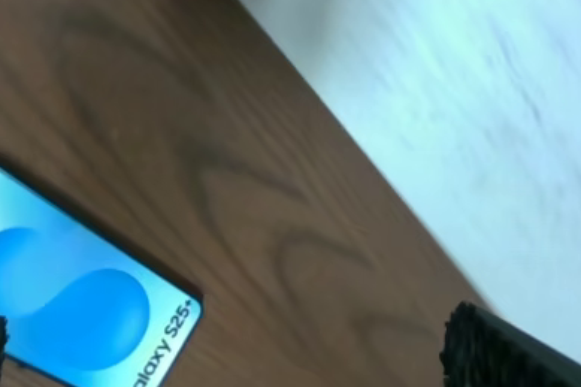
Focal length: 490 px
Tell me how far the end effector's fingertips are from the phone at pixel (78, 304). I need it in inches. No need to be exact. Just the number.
7
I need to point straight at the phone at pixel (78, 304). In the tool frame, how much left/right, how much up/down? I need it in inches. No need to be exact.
3 to the left, 4 down
